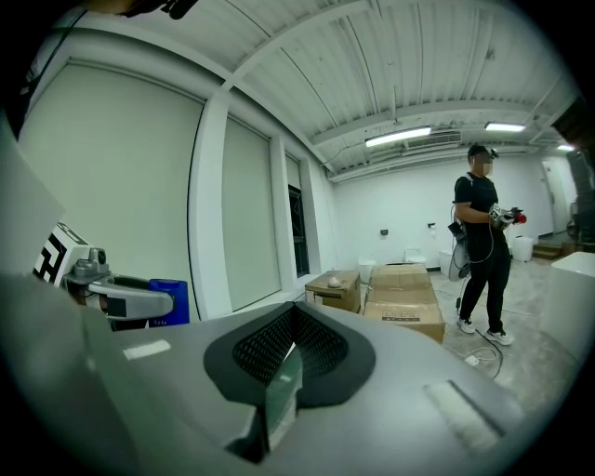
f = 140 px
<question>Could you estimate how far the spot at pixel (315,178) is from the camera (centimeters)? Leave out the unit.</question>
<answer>258.5</answer>
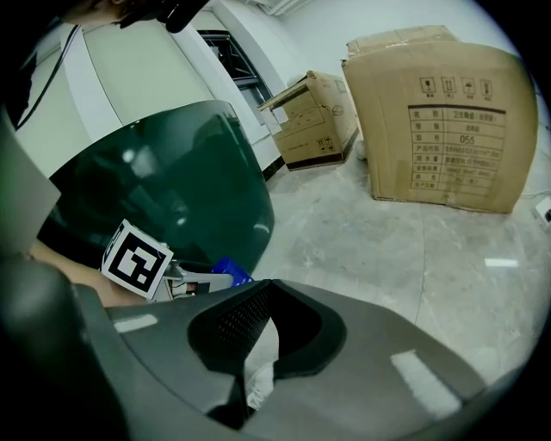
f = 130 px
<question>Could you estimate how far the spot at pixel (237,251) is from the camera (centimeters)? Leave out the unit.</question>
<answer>39.5</answer>
